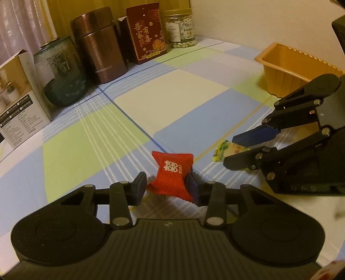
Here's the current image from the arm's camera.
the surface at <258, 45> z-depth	15.9in
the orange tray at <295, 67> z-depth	11.0in
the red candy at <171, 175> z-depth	5.5in
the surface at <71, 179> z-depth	7.4in
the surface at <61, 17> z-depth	10.7in
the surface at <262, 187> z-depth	5.6in
